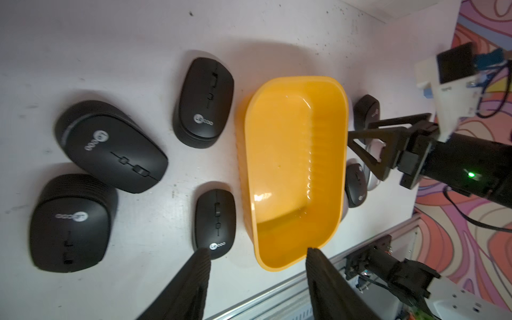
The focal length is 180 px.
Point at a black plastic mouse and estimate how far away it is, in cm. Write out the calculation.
Pixel: (356, 191)
Edge pixels: (351, 164), (359, 205)
Apparent span = sqrt((359 - 351)^2 + (205 - 164)^2) = 42 px
Actual span: about 8.5 cm
Distance = focal length * actual span / apparent span = 180 * 8.5 / 42 = 36.4 cm
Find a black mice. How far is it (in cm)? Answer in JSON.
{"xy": [102, 140], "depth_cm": 16.2}
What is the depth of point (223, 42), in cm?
22.1
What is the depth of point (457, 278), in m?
0.569
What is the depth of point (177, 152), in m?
0.223
